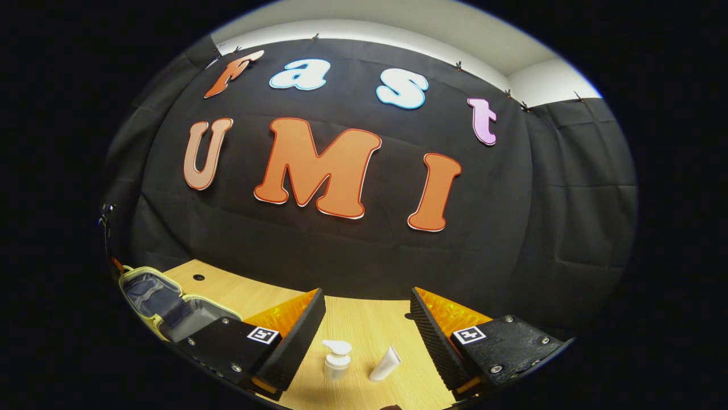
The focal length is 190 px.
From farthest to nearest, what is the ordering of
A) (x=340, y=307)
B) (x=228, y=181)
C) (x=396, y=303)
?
1. (x=396, y=303)
2. (x=340, y=307)
3. (x=228, y=181)

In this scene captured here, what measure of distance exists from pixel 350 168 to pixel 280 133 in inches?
10.29

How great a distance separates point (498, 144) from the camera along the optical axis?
0.618 meters

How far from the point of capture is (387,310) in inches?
23.23

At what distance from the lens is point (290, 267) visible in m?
0.563

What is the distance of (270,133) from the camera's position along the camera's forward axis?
471 millimetres

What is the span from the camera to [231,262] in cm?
52.4

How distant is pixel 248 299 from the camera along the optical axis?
44.4cm

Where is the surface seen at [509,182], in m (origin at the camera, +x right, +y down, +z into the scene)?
(0.664, -0.145, 0.636)

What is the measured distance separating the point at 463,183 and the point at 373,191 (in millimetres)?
351

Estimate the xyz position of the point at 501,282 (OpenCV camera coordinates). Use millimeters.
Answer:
(692, 416, 668)

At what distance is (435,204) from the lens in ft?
1.952

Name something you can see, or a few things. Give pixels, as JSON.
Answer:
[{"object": "suitcase", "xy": [165, 302]}, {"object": "white pump bottle", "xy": [336, 358]}, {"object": "white tube", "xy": [384, 364]}]

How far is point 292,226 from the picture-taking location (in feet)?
1.752

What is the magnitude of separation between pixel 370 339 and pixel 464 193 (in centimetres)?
65.1

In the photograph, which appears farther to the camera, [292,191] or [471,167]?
[471,167]

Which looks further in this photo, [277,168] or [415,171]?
[415,171]

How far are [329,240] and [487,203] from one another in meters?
0.645
